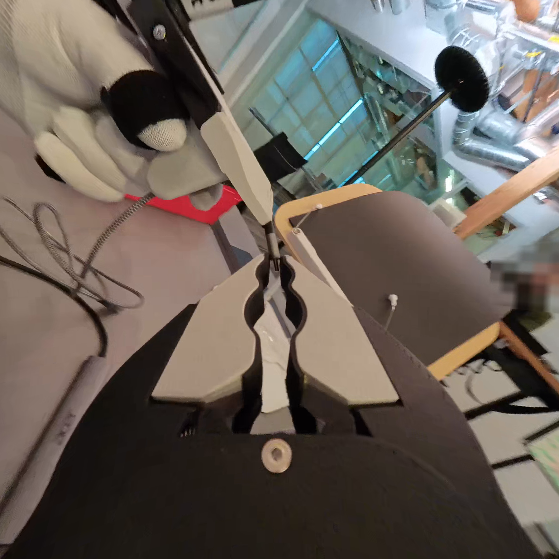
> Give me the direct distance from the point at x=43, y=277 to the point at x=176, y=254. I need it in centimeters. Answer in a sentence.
The real-world distance between the point at x=43, y=277 and the point at x=176, y=254 is approximately 19.8 cm.
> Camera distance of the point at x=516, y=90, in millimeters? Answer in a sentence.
Relative to the camera, the point at x=516, y=90 sits at a depth of 3291 mm.
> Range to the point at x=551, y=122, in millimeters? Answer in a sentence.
Along the camera's viewing axis, the point at x=551, y=122 is 2312 mm out.
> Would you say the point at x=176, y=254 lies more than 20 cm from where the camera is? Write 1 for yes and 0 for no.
1
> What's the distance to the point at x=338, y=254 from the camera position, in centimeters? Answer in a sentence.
Relative to the camera, the point at x=338, y=254 sits at a depth of 38.8 cm.
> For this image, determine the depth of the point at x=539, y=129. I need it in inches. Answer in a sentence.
The distance from the camera to the point at x=539, y=129 is 91.8 in.
